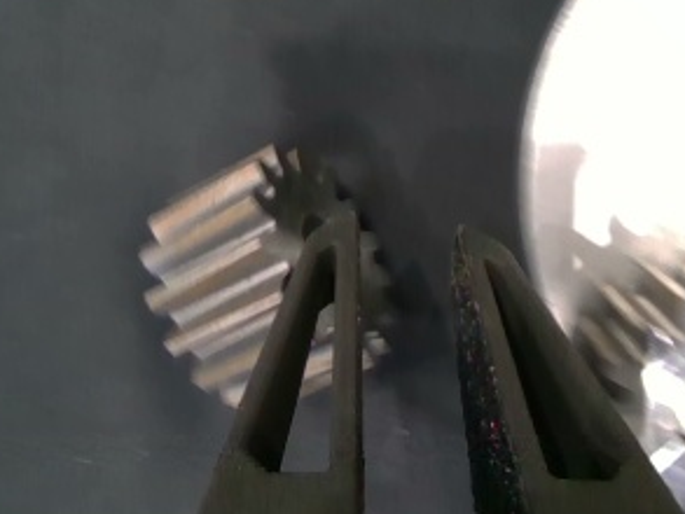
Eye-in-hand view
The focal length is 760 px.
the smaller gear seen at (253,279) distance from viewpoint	147mm.
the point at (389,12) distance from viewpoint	146mm.
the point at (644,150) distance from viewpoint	141mm.
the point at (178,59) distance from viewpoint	151mm.
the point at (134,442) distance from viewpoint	173mm.
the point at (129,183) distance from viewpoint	158mm.
